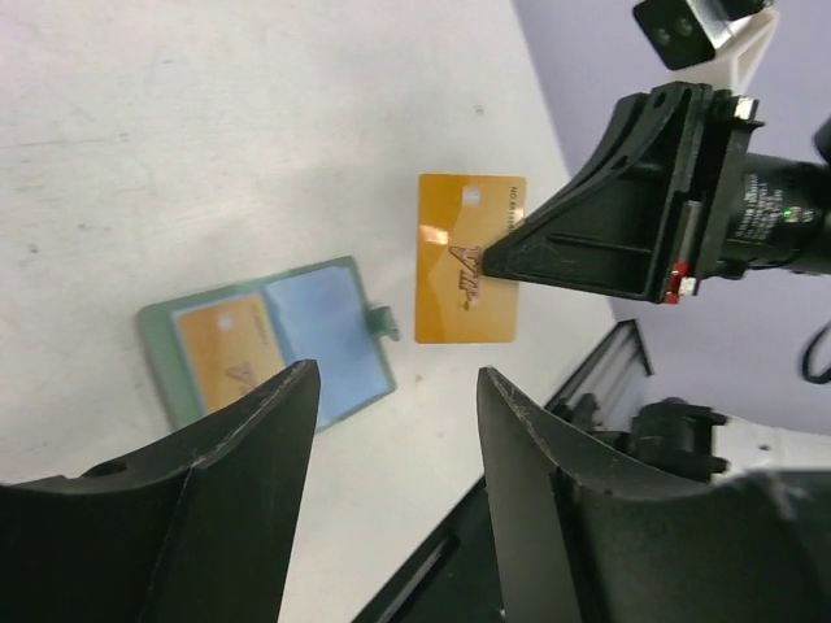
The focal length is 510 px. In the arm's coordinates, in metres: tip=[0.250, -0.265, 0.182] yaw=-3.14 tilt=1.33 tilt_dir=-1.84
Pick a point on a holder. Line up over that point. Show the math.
Holder: pixel (331, 331)
Spot straight below the gripper: (162, 418)
Offset right in the image ≈ 0.094 m
Offset up in the image ≈ 0.066 m
Image right, in the arm's axes = (cos(yaw), sin(yaw)) = (cos(-3.14), sin(-3.14)) = (-1.000, -0.002)
Image up, in the arm's axes = (-sin(yaw), cos(yaw)) = (0.002, -1.000)
Move = offset right · image right + offset up · image up = 0.094 · (-1.000, -0.002) + 0.066 · (0.002, -1.000) = (-0.094, -0.066) m
New position = tip + move = (0.250, -0.265) + (-0.094, -0.066) = (0.156, -0.331) m
Distance to move = √((-0.094)² + (-0.066)²) = 0.115 m
Lined up before the move (within 0.02 m)? 0.115 ≥ 0.02, so no
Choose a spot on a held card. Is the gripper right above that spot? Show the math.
Held card: pixel (468, 275)
Spot straight below the gripper: (162, 418)
Offset right in the image ≈ 0.084 m
Offset up in the image ≈ 0.069 m
Image right, in the arm's axes = (cos(yaw), sin(yaw)) = (cos(-3.14), sin(-3.14)) = (-1.000, -0.002)
Image up, in the arm's axes = (-sin(yaw), cos(yaw)) = (0.002, -1.000)
Move = offset right · image right + offset up · image up = 0.084 · (-1.000, -0.002) + 0.069 · (0.002, -1.000) = (-0.084, -0.069) m
New position = tip + move = (0.250, -0.265) + (-0.084, -0.069) = (0.166, -0.334) m
Distance to move = √((-0.084)² + (-0.069)²) = 0.109 m
Lined up (within 0.02 m)? 0.109 ≥ 0.02, so no
